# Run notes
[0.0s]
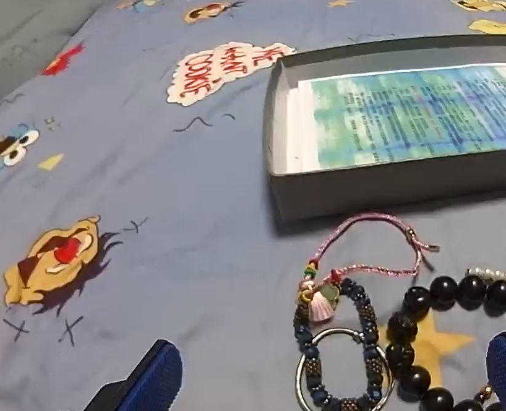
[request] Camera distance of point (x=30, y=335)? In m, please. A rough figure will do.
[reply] Roughly 0.21 meters
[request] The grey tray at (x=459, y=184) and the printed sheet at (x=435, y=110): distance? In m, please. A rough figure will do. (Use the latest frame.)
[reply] Roughly 0.11 meters
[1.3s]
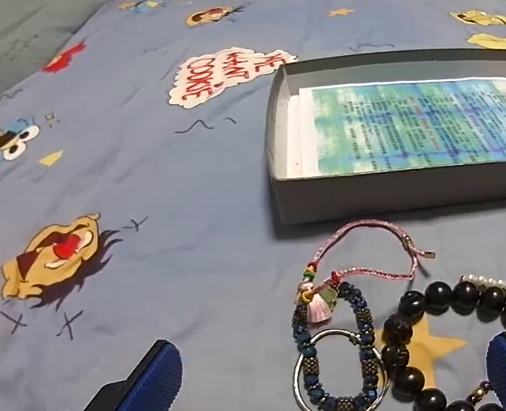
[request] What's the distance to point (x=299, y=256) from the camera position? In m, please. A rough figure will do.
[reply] Roughly 0.22 meters
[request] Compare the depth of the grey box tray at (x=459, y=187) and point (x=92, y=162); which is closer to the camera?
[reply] The grey box tray at (x=459, y=187)
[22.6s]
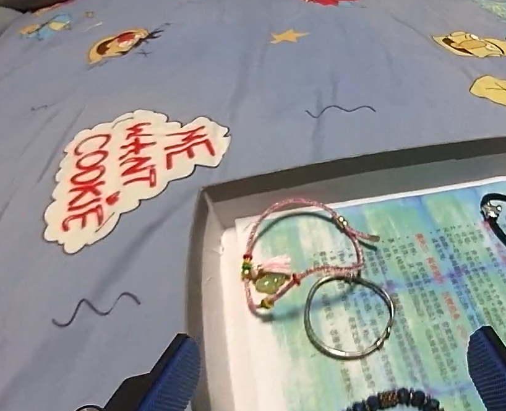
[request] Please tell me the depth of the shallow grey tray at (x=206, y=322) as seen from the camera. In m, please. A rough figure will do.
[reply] Roughly 0.17 meters
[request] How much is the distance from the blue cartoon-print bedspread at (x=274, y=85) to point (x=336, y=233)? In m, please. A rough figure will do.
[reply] Roughly 0.19 meters
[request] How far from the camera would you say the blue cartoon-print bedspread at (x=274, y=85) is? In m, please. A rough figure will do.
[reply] Roughly 0.35 meters
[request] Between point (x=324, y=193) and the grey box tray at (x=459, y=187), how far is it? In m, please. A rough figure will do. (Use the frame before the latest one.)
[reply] Roughly 0.08 meters
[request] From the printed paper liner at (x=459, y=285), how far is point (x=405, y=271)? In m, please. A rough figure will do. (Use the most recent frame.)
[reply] Roughly 0.03 meters
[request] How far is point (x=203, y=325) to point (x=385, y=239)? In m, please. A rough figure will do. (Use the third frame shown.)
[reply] Roughly 0.11 meters
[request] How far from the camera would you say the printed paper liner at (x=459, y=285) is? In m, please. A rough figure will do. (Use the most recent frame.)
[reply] Roughly 0.18 meters
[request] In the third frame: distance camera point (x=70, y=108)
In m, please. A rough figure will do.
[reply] Roughly 0.38 meters
